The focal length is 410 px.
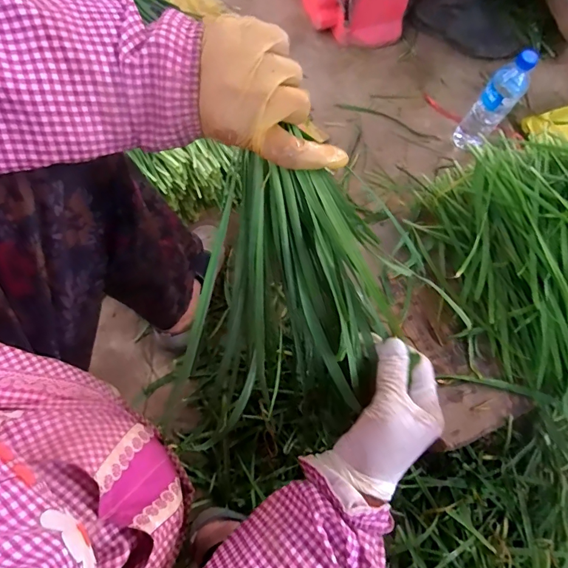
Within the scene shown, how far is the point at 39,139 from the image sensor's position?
0.886 ft

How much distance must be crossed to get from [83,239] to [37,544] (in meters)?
0.233

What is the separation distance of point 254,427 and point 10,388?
38.8 cm

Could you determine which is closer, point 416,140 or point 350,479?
point 350,479

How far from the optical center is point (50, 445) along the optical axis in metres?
0.295

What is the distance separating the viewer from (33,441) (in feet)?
0.964

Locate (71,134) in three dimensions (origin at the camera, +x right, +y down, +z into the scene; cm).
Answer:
(-14.3, -10.1, 27.6)

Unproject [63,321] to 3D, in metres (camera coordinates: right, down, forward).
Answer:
(-0.196, 0.033, 0.363)

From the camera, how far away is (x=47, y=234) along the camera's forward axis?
31.9 cm

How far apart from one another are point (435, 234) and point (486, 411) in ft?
0.753

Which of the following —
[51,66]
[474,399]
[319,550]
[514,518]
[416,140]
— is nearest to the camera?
[51,66]

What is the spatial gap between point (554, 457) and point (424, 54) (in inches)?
33.82

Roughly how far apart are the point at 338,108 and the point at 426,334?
56.4 cm

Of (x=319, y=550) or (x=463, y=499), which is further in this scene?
(x=463, y=499)

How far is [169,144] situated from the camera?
0.309 metres

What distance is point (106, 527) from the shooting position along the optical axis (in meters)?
0.294

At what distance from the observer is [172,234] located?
0.556 m

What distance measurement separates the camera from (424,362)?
0.322 metres

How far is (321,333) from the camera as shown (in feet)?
1.088

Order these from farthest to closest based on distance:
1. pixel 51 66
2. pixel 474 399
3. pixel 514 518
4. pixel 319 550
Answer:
pixel 514 518
pixel 474 399
pixel 319 550
pixel 51 66

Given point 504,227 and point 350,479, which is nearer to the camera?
point 350,479

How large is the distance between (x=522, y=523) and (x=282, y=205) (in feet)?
2.014

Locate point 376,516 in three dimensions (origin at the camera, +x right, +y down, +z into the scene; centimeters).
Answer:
(6.5, 16.4, 28.8)
